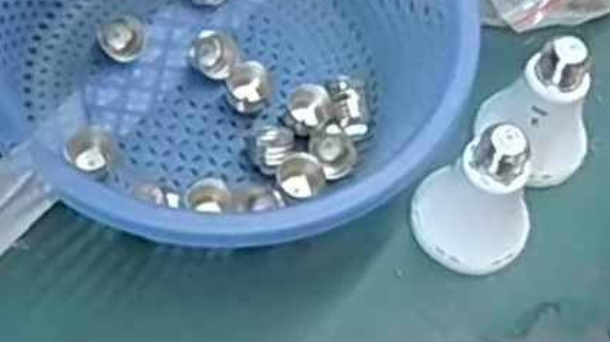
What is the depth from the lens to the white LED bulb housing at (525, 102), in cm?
55.9
